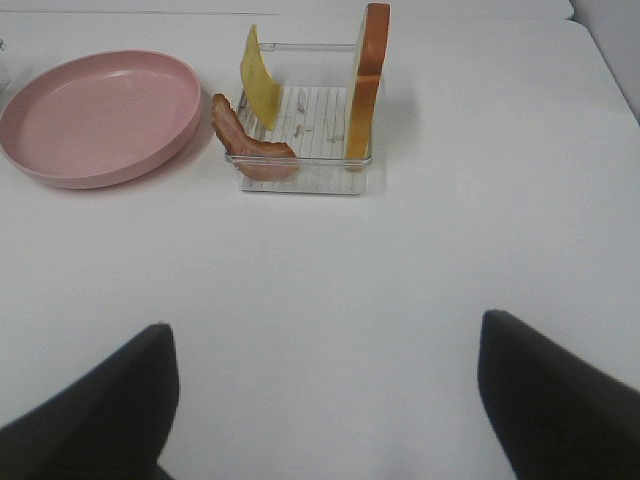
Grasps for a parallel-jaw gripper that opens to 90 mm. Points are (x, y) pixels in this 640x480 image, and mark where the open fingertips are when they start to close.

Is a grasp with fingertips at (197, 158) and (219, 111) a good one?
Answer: No

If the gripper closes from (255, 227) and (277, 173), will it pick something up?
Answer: No

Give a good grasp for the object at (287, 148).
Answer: [[289, 193], [301, 152]]

